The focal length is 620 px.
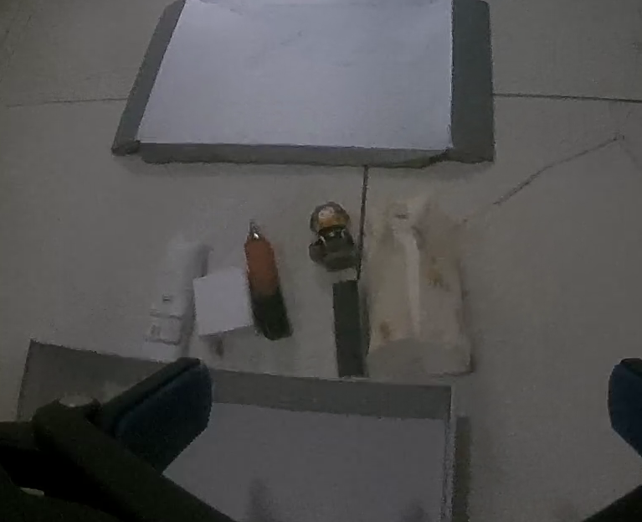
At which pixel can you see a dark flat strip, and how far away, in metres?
(349, 328), 0.595 metres

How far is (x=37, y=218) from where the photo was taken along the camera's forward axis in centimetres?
70.8

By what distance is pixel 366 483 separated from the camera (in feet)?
1.831

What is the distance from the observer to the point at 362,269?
0.638 m

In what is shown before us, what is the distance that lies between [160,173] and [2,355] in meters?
0.279

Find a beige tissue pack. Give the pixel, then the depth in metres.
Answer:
(418, 291), 0.593 metres

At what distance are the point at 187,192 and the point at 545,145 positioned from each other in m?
0.403

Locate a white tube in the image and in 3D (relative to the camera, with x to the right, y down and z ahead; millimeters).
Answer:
(175, 295), at (-154, 37, 645)

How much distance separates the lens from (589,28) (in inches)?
28.18

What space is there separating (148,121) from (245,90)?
0.125 m

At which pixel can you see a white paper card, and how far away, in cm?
(221, 301), 63.6 cm

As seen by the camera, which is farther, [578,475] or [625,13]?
[625,13]

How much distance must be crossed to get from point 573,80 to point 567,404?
38.9cm

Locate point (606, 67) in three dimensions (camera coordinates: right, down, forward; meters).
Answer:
(0.346, -0.238, 0.685)

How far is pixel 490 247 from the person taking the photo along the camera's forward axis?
60.6cm

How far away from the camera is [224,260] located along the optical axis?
25.79 inches

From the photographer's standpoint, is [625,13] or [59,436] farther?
[625,13]

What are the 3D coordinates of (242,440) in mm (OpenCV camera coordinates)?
(-78, 170, 580)

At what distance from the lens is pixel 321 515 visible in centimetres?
54.5

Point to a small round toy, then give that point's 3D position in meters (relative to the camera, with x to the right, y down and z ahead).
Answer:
[332,234], at (0.011, -0.026, 0.621)

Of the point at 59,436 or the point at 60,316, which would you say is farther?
the point at 60,316

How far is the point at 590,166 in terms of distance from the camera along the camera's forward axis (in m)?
0.629
